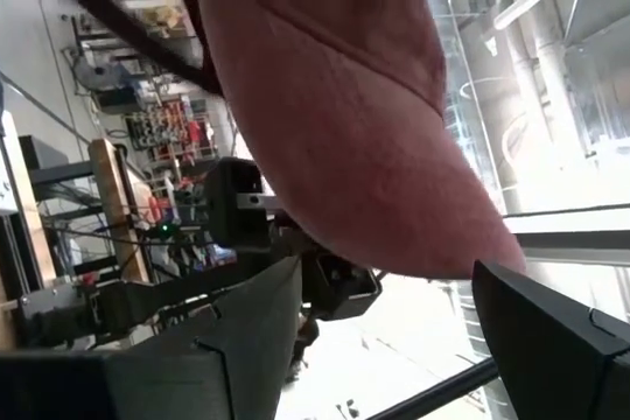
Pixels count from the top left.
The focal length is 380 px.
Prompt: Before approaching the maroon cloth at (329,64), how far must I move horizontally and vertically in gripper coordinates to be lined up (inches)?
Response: Left 0.7 in and up 2.3 in

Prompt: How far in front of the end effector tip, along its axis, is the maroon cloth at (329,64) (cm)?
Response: Approximately 4.1 cm

